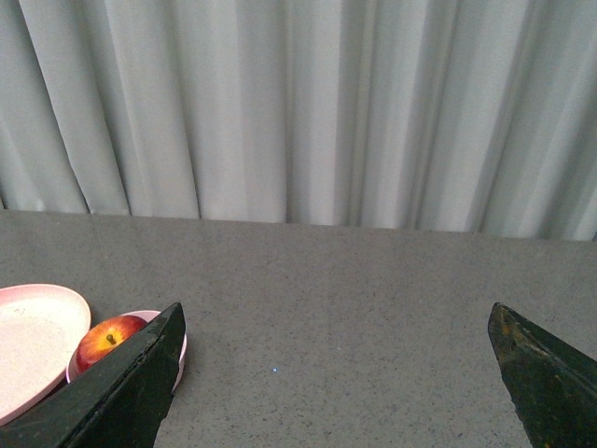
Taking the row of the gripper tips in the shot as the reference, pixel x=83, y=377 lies below it.
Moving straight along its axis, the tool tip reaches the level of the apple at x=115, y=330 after 0.19 m.
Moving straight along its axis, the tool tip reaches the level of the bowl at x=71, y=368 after 0.18 m.
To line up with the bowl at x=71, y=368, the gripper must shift left.
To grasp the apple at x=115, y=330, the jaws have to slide left.
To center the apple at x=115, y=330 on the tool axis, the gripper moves 0.19 m left and 0.21 m down.
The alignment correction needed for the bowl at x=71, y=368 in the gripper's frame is 0.25 m left and 0.25 m down.
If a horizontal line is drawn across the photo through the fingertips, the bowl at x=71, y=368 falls below it.
